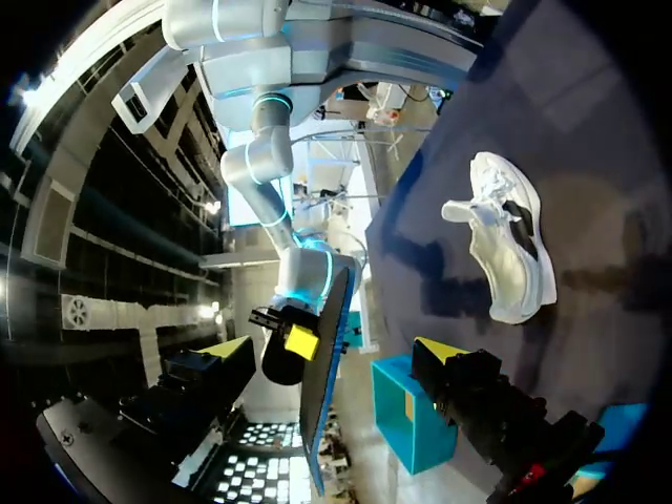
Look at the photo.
Is the spot at column 222, row 287 nearer to the camera than the spot at column 429, row 142, or the other way round? -> spot at column 429, row 142
Looking from the camera, how much further away is the spot at column 321, row 166 than the spot at column 465, row 261? (in metres) A rough figure will do. -> 3.1
Does the spot at column 384, row 139 fall at a range of less than 2 metres from the camera? -> no
